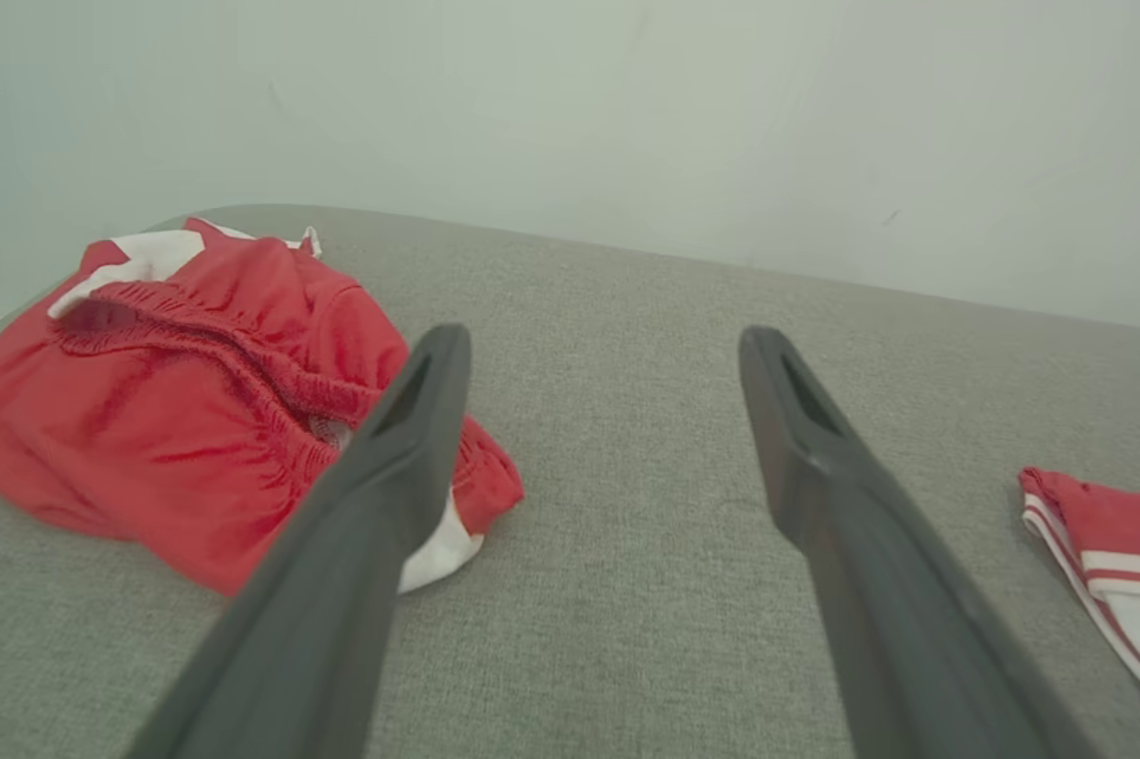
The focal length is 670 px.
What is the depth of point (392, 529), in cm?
7.9
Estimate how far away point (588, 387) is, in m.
0.310
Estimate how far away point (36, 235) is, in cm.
70.0
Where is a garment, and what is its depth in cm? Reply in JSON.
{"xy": [156, 410], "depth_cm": 24.7}
